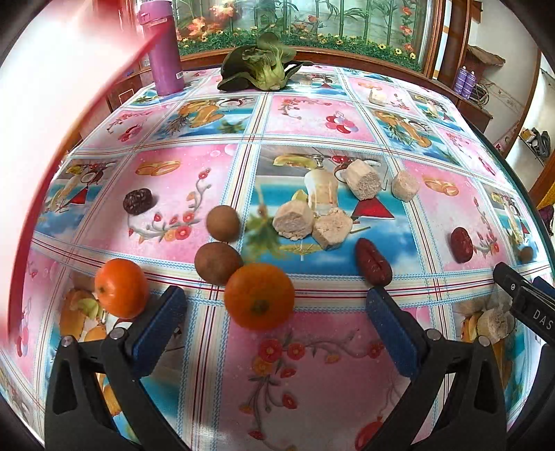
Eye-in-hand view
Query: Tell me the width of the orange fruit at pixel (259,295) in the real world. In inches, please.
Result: 1.3 in
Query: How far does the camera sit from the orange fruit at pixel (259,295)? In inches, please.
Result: 3.5 in
